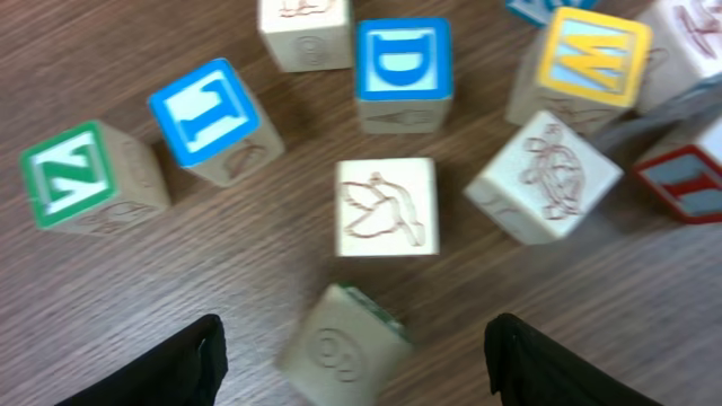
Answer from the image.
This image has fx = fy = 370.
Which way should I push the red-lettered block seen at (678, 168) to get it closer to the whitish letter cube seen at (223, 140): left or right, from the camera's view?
Left

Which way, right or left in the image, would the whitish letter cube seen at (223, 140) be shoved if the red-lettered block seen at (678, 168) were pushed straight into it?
Left

